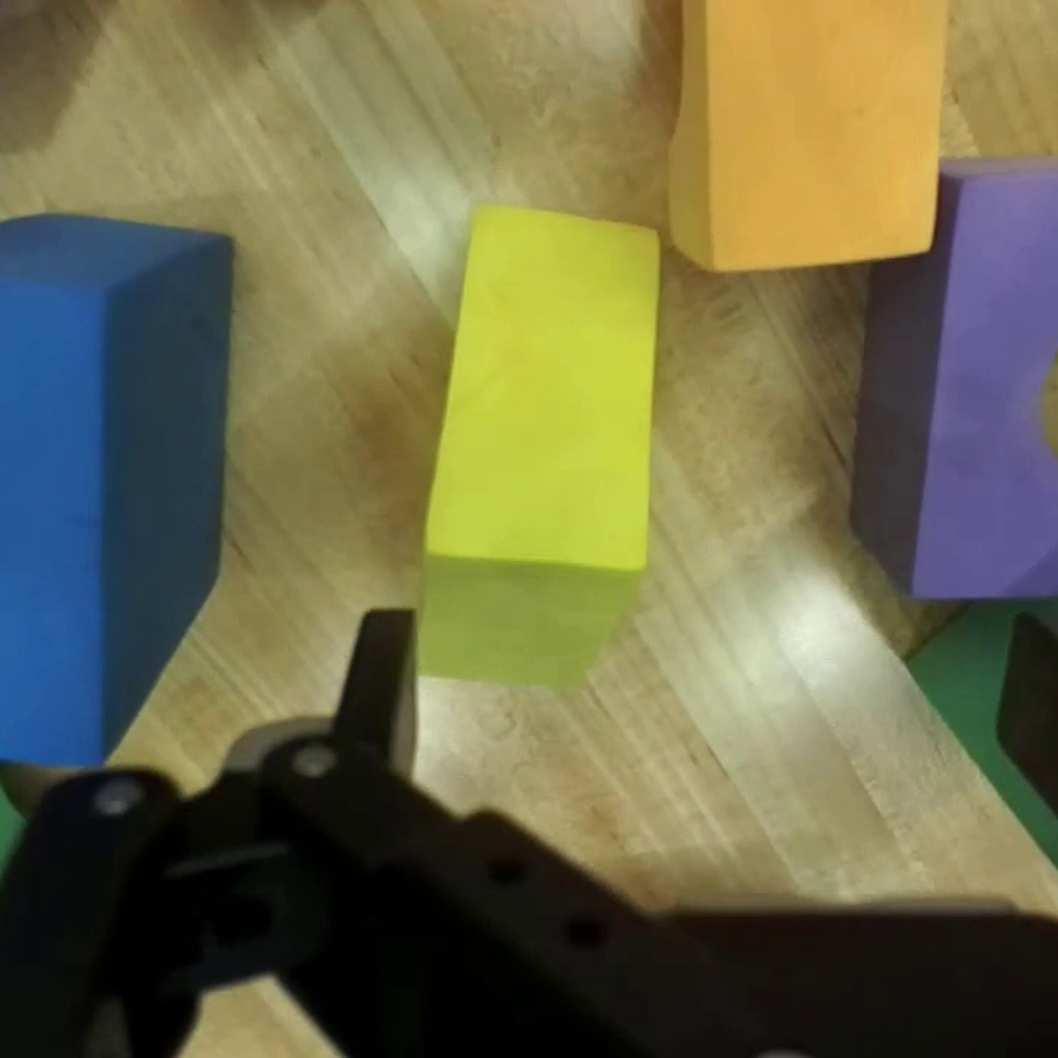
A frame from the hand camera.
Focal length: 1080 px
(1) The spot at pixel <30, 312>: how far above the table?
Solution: 77 mm.
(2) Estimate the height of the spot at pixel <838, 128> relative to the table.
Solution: 39 mm.
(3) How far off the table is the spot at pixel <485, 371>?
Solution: 29 mm.
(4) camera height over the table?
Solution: 222 mm.
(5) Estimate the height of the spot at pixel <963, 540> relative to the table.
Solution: 39 mm.
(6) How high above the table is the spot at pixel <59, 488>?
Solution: 78 mm.
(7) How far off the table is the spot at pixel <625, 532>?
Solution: 49 mm.
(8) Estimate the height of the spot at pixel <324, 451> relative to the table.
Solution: 0 mm.
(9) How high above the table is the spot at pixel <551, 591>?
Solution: 46 mm.
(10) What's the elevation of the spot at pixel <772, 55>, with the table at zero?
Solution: 39 mm.
